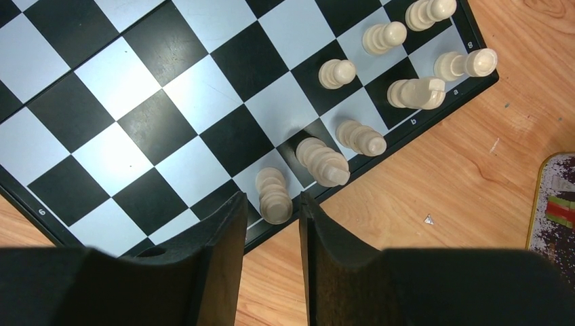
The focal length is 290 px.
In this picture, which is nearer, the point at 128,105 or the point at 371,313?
the point at 371,313

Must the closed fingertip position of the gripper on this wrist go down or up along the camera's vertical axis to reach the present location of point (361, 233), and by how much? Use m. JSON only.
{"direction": "down", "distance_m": 0.033}

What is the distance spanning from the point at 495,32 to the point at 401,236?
15.1cm

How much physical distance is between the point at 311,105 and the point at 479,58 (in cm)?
8.7

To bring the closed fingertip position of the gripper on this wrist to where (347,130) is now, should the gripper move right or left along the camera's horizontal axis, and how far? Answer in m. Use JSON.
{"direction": "right", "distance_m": 0.041}

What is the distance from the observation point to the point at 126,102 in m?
0.157

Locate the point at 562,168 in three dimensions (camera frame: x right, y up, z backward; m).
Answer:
(0.196, -0.005, -0.204)

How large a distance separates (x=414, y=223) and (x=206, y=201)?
0.151 m

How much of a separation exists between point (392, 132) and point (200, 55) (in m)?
0.120

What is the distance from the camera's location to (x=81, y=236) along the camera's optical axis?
17.1 cm

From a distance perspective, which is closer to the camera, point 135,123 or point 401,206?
point 135,123

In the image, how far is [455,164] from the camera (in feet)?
0.685

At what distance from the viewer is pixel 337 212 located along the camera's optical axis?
20.6 centimetres

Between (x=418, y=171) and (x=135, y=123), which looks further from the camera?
(x=418, y=171)

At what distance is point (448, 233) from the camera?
0.222 metres

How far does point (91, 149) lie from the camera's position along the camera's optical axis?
0.160 metres

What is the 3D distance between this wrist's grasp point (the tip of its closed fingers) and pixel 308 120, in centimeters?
5.2

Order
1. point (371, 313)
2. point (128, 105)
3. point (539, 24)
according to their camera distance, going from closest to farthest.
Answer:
1. point (371, 313)
2. point (128, 105)
3. point (539, 24)

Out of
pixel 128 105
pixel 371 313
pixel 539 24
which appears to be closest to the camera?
pixel 371 313

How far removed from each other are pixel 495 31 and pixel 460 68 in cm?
6.1

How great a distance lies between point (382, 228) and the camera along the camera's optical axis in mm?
213

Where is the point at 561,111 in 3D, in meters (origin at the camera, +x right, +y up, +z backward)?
(0.200, 0.036, -0.209)

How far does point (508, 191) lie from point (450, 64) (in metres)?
0.123

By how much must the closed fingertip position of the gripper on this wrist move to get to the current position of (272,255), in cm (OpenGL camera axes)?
(-0.3, -4.8, -5.8)

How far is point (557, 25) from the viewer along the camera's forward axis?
19.4 cm

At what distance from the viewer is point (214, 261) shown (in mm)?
79

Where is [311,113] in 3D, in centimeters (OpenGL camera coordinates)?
(1.6, 2.8, -17.0)
